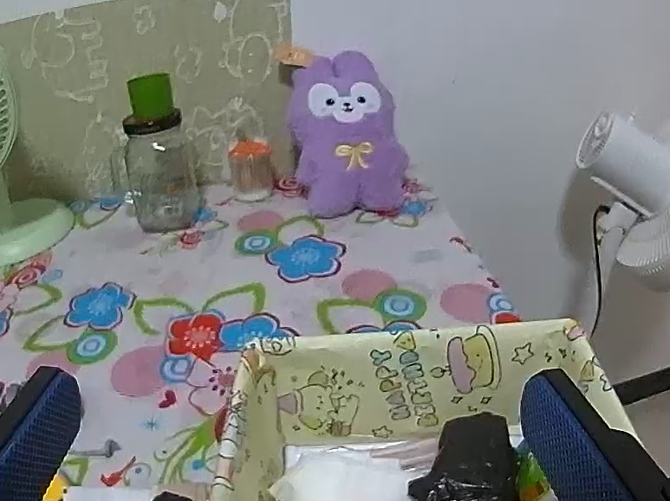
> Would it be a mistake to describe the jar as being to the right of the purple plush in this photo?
Yes.
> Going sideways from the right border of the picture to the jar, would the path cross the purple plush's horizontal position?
Yes.
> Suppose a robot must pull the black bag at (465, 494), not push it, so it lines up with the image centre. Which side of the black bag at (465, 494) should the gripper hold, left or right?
Left.
